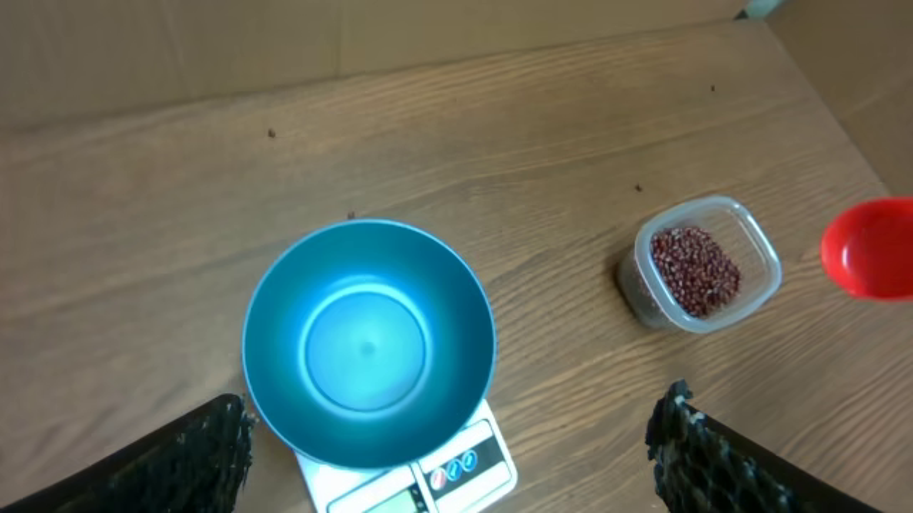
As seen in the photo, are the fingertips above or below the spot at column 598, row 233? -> Below.
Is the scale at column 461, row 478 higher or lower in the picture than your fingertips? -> Lower.
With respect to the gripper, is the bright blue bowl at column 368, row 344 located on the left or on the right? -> Left.
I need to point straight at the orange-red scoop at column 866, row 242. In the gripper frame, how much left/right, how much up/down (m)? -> 0.259 m right, 0.047 m down.
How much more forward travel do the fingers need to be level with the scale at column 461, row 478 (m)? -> 0.183 m.
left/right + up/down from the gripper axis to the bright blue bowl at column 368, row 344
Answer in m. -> 0.070 m left, 0.150 m down.
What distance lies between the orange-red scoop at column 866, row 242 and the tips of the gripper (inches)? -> 12.9 in.
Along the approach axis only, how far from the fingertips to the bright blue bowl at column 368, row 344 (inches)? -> 8.9 in.
